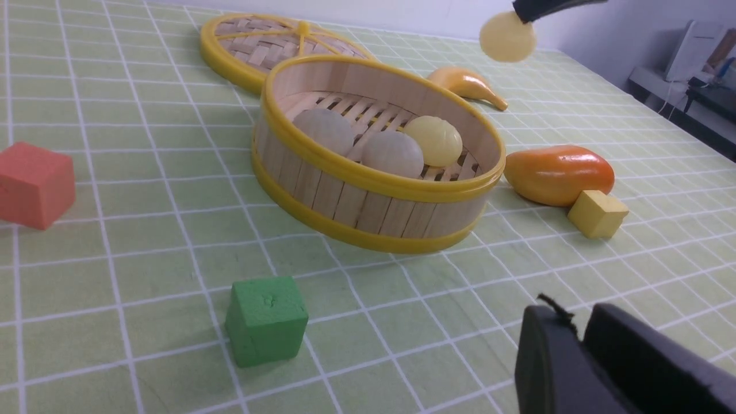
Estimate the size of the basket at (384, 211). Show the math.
True size ≈ 19.0 cm
Edge pixels: (260, 115), (486, 196)
Size in the image = √((486 − 260)² + (196 − 115)²) = 240 px
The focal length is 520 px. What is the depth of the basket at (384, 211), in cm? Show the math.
Depth = focal length × true size ÷ size in the image = 520 × 19.0 ÷ 240 = 41.2 cm
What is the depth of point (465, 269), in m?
0.41
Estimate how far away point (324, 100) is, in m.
0.51
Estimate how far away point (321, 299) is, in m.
0.34
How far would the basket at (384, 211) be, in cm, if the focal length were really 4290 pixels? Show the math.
Depth = focal length × true size ÷ size in the image = 4290 × 19.0 ÷ 240 = 339.6 cm
